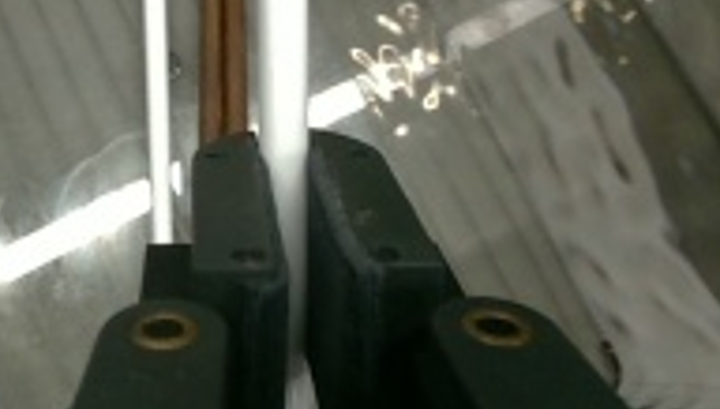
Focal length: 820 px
[INFO] the point at 219,298 distance to camera: 7.6 cm
[INFO] closer to viewer the point at 631,84 vs the point at 399,61: the point at 631,84
[INFO] 3D distance between the point at 410,16 and the point at 399,61: 1.4 cm
[INFO] distant one of the point at 579,13, the point at 410,16: the point at 410,16
[INFO] depth to the point at 114,133: 20.7 cm
[INFO] viewer distance to the point at 219,31: 21.8 cm
